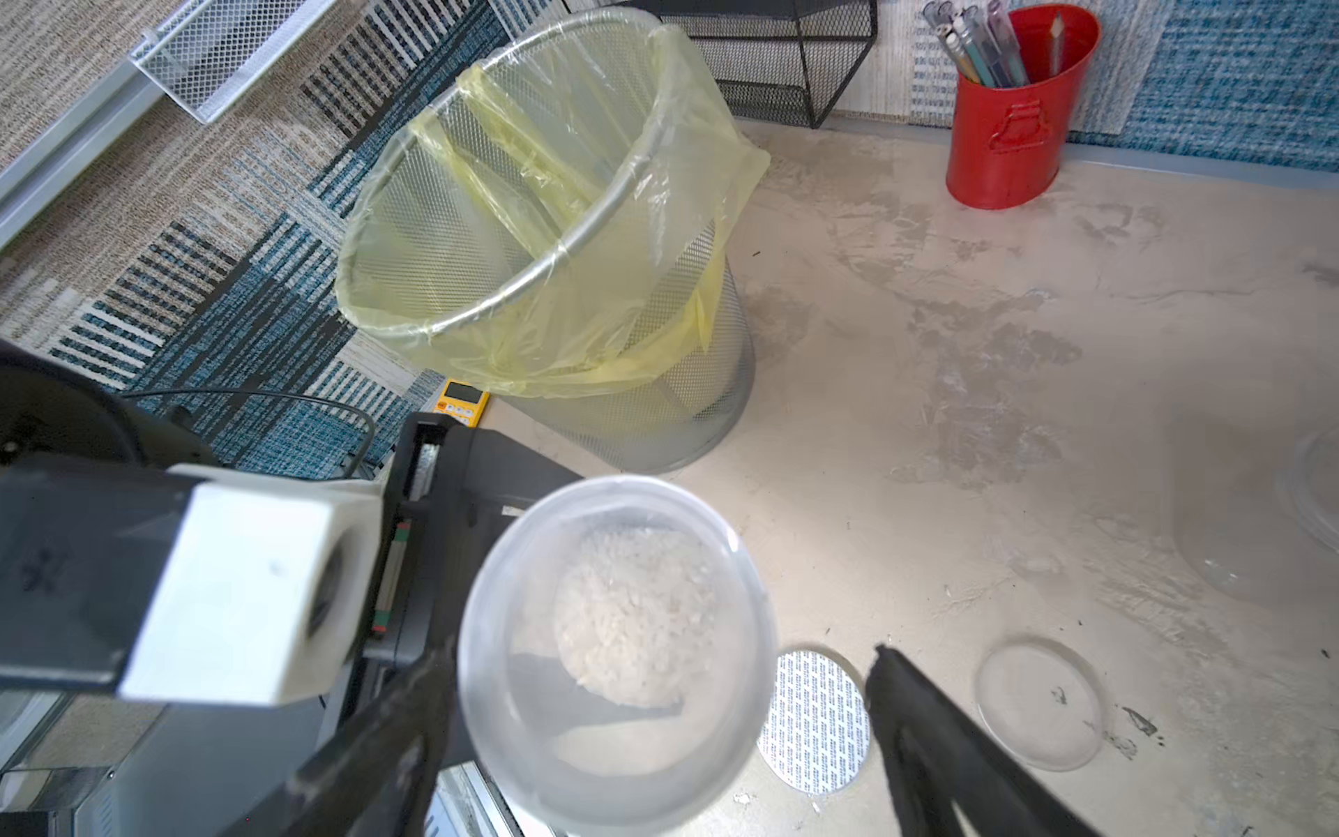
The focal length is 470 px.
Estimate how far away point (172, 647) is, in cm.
6.9
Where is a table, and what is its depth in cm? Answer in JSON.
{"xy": [941, 363], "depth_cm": 41.4}
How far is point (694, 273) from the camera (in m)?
0.300
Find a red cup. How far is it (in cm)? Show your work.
Location: (1013, 145)
Edge pixels: (958, 85), (1069, 121)
Size in the image = √((1069 − 958)² + (121 − 85)²) = 117 px
Actual size ≈ 9.3 cm
Distance from the camera = focal length × actual size ÷ size in the image = 470 × 9.3 ÷ 117 = 37.4 cm
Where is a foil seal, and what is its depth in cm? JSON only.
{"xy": [815, 725], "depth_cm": 33.9}
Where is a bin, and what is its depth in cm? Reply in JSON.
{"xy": [565, 255], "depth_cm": 23.0}
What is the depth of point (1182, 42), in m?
0.373
